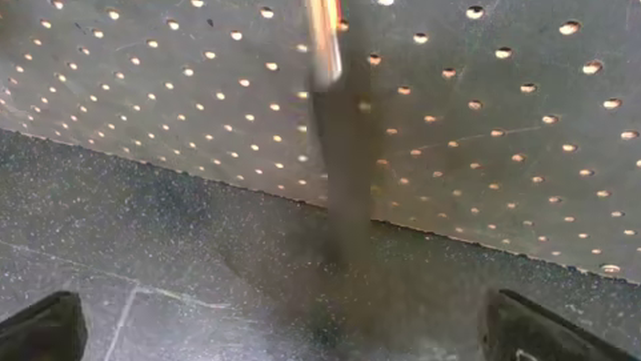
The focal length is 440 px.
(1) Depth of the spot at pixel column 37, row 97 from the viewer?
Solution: ~0.240 metres
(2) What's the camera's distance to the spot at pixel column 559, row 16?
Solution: ~0.123 metres
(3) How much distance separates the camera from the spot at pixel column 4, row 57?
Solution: ~0.212 metres
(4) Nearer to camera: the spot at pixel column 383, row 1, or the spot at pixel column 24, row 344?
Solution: the spot at pixel column 24, row 344
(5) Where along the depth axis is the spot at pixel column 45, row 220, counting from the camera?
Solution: ~0.269 metres
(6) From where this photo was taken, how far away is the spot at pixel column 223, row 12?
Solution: ~0.150 metres
